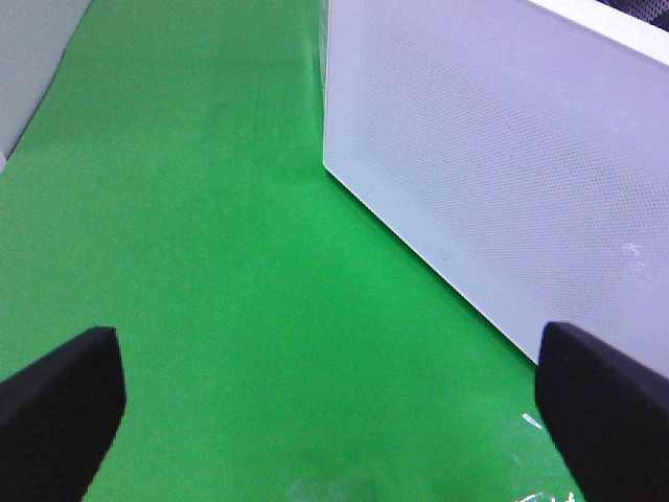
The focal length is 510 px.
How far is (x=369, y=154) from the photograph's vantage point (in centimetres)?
46.7

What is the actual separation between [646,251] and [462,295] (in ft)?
0.566

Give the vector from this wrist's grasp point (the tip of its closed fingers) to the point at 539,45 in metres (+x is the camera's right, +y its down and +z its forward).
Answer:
(0.114, -0.133, 0.167)

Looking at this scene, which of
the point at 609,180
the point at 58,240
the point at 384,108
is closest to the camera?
the point at 609,180

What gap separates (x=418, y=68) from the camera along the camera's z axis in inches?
14.60

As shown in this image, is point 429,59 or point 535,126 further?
point 429,59

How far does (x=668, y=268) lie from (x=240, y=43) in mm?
622

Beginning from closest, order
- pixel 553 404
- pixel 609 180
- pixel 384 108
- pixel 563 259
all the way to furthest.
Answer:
pixel 553 404 < pixel 609 180 < pixel 563 259 < pixel 384 108

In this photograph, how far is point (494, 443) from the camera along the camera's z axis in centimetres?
36.2

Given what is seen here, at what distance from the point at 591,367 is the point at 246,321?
350 millimetres

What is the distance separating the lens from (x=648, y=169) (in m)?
0.265

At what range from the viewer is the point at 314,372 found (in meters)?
0.395

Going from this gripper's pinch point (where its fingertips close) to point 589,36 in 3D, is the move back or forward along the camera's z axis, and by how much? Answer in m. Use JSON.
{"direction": "forward", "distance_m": 0.143}

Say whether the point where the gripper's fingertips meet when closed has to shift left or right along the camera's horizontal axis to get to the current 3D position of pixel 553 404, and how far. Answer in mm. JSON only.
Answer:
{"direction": "right", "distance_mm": 49}

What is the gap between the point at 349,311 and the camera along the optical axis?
43.4cm

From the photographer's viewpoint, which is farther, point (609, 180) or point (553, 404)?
point (609, 180)

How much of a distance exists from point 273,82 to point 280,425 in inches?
17.69

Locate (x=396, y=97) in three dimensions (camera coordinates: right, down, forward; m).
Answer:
(0.050, -0.102, 0.404)

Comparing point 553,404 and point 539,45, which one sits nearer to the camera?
point 553,404

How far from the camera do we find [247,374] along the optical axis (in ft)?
1.287

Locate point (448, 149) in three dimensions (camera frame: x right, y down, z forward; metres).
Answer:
(0.085, -0.058, 0.379)

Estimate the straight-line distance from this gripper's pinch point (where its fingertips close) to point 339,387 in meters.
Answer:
0.281

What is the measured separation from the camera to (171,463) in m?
0.348

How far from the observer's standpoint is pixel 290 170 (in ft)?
1.818

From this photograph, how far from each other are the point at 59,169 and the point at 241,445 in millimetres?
361

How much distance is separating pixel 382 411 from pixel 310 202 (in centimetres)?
22.3

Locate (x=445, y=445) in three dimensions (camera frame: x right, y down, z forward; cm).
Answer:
(7.8, 15.0, 36.0)
